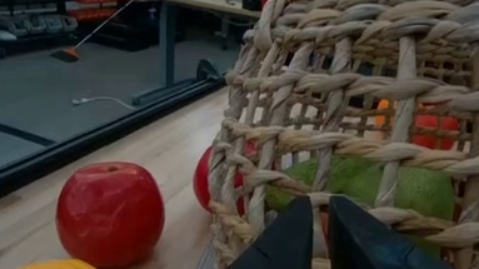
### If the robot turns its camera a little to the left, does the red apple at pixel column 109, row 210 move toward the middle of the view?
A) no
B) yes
B)

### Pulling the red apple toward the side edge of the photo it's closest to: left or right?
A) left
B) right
A)

